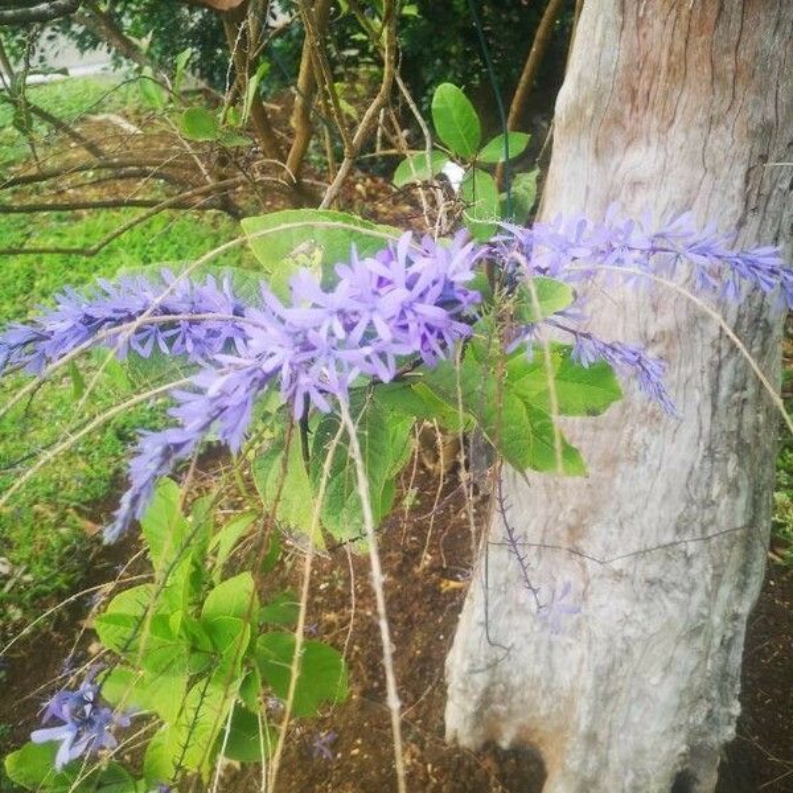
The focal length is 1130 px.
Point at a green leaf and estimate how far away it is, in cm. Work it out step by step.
Pixel: (311, 242)
Opposite edges: (251, 247), (399, 233)
Size in the image = sqrt((399 - 251)^2 + (247 - 233)^2) = 149 px
Actual size: about 11.2 cm
Distance from the camera = focal length * actual size / size in the image = 1130 * 11.2 / 149 = 84.9 cm
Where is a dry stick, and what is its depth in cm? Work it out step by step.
Pixel: (302, 612)
Opposite edges: (272, 789), (341, 424)
Size in the image = sqrt((341 - 272)^2 + (789 - 424)^2) = 371 px
Actual size: about 21.7 cm
Distance from the camera = focal length * actual size / size in the image = 1130 * 21.7 / 371 = 66.1 cm
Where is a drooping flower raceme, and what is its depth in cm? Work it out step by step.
Pixel: (317, 349)
Opposite edges: (106, 531), (479, 249)
Size in the image = sqrt((479 - 106)^2 + (531 - 249)^2) = 468 px
Actual size: about 27.8 cm
Distance from the camera = focal length * actual size / size in the image = 1130 * 27.8 / 468 = 67.1 cm
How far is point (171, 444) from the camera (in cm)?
63.6
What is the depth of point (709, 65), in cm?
122.6
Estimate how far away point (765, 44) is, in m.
1.21
